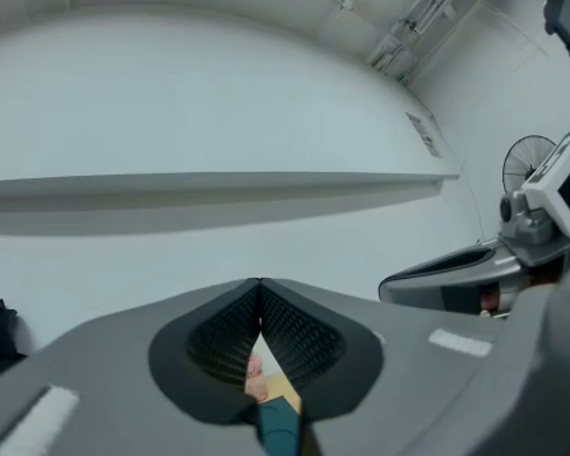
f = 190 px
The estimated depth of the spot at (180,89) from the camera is 61 cm.
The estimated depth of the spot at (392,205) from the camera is 127 cm.
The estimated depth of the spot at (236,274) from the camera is 71 cm.
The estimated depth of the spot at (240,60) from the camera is 83 cm.
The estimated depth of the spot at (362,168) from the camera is 96 cm.
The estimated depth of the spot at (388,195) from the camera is 129 cm.
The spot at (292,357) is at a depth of 9 cm.
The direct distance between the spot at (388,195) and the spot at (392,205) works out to 8 cm.
